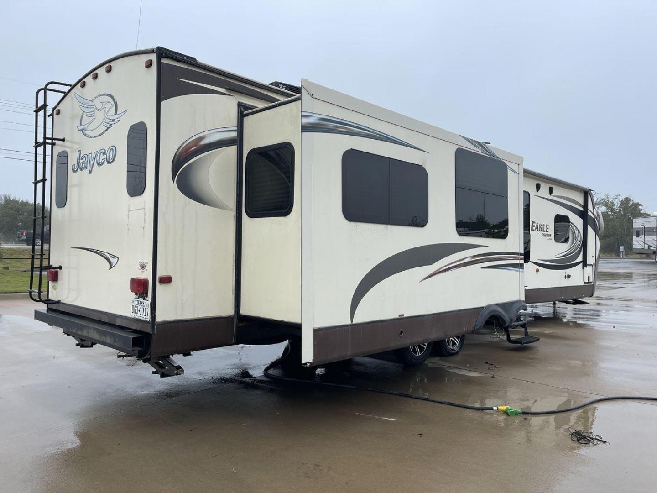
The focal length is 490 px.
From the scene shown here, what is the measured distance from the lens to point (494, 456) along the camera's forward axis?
13.5 ft

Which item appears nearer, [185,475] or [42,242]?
[185,475]

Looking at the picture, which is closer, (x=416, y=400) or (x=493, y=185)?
(x=416, y=400)

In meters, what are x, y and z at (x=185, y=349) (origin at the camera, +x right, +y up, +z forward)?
(-1.32, -0.95, 4.52)

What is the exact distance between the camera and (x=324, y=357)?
452 cm

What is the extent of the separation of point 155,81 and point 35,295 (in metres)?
10.1

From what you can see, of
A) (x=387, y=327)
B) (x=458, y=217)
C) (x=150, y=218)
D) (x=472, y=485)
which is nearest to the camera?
(x=472, y=485)

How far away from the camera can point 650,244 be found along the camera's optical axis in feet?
137

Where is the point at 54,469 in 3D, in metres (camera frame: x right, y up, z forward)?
(-2.13, -1.73, 3.81)

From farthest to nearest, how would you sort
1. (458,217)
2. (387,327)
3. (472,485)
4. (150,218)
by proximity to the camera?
(458,217) → (387,327) → (150,218) → (472,485)

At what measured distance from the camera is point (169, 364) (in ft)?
15.0

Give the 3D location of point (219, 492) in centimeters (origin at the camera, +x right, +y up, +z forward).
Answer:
(-77, -174, 347)

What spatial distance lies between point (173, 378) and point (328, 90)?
418 cm

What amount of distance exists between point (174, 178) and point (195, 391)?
2725 mm

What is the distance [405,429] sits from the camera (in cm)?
471

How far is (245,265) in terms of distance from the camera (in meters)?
4.94

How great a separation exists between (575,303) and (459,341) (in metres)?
5.84

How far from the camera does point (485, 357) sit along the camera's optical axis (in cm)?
789

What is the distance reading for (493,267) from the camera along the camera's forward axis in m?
7.00

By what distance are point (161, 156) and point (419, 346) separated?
14.5ft

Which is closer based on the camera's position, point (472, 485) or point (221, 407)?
point (472, 485)

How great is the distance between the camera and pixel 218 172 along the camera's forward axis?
191 inches

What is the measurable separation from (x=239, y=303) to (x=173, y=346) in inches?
31.0
